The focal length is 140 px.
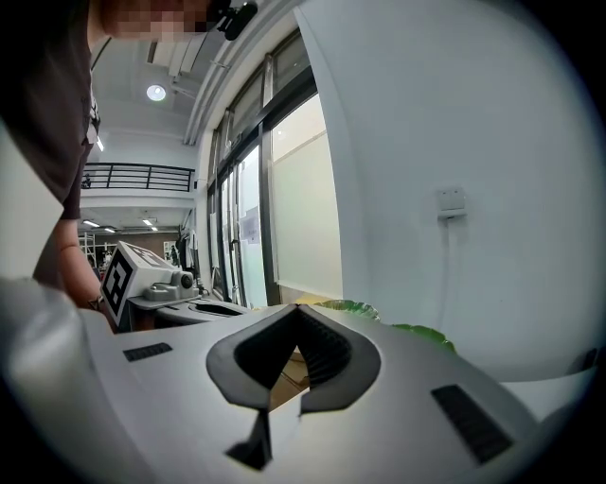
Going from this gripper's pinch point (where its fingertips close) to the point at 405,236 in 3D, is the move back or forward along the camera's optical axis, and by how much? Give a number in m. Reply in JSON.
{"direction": "forward", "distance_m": 0.282}

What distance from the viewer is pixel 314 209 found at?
3.478ft

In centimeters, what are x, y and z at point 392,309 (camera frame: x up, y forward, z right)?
(-24.6, 41.1, 32.2)

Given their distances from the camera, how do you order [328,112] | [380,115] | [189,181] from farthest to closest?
[189,181]
[328,112]
[380,115]

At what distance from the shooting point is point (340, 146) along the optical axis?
506 mm

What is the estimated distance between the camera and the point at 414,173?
1.152 ft

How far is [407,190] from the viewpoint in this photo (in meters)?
0.373

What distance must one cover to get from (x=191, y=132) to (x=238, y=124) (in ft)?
8.634

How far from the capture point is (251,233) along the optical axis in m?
1.722

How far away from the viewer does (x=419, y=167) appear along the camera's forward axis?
0.336 meters

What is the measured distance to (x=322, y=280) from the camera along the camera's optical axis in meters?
1.046

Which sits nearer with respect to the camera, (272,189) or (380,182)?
(380,182)

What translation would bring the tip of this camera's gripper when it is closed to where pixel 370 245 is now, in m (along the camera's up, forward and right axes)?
(0.029, 0.355, 0.254)

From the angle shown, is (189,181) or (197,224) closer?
(197,224)

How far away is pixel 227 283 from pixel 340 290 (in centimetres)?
237.0

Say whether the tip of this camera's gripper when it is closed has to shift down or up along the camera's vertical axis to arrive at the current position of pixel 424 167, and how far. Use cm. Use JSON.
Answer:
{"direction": "up", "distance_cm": 27.0}

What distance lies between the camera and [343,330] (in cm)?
6.7

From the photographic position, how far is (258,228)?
5.232ft

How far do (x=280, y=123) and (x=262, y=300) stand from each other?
2.086 metres

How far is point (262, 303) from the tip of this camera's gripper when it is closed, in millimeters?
1774

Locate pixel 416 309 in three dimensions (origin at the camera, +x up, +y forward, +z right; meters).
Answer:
(-0.232, 0.358, 0.380)

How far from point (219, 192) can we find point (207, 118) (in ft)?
8.771

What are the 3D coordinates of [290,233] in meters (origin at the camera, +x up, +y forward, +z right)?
(0.049, 1.266, -0.080)

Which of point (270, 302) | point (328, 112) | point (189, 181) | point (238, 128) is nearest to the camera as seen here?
point (328, 112)

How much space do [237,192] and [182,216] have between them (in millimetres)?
3480

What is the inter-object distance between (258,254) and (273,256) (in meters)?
0.301

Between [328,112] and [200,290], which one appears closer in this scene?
[328,112]
